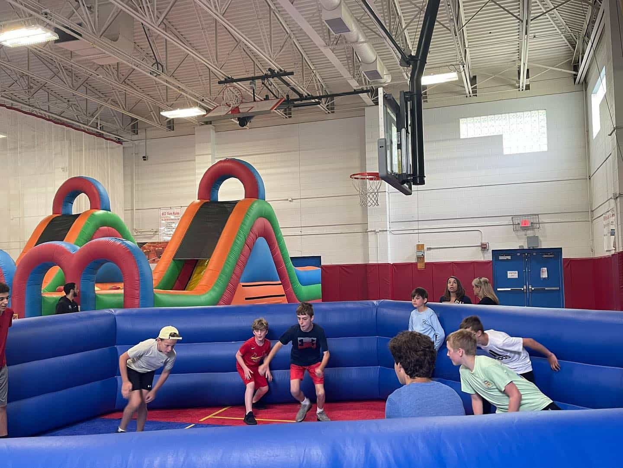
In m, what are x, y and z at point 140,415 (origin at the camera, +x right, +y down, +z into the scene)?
(-1.45, 1.54, 4.92)

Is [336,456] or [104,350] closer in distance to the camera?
[336,456]

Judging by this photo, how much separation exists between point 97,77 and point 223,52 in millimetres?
3061

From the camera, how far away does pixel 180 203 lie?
18.3m

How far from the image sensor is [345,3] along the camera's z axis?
11.1 metres

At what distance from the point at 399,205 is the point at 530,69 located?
492cm

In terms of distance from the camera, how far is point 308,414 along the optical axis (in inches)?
224

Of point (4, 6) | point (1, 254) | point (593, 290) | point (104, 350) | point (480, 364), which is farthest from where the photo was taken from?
point (593, 290)

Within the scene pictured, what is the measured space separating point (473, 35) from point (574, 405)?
10.8 meters

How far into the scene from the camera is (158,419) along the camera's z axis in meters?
5.58

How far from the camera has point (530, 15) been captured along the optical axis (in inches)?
445

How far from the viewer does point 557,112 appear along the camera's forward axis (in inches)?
575

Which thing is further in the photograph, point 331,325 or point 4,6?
point 4,6

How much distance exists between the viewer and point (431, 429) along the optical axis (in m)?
1.84

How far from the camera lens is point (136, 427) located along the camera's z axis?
521cm

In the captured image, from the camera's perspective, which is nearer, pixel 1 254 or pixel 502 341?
pixel 502 341

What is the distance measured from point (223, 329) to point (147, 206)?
13432 millimetres

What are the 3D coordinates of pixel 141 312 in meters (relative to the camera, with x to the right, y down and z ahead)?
(-1.79, 0.82, 6.10)

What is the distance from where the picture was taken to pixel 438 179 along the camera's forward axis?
1565 cm

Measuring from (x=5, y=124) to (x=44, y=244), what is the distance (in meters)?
7.96

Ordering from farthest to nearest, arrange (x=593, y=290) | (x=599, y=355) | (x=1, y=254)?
(x=593, y=290)
(x=1, y=254)
(x=599, y=355)

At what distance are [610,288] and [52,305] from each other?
10.3m

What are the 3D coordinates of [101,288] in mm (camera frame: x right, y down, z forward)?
(-3958, 1031, 10891)
